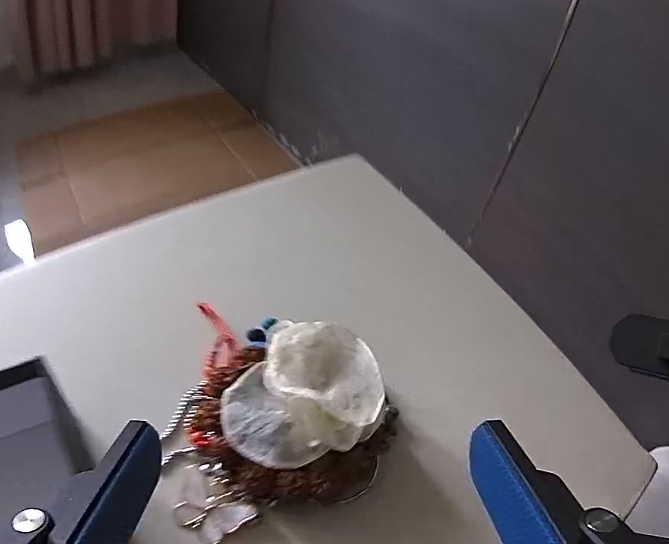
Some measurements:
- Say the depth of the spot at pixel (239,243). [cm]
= 31.6
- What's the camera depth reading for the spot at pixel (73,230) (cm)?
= 87.3
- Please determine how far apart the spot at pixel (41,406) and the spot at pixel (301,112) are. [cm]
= 99.0
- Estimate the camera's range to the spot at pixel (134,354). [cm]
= 24.4
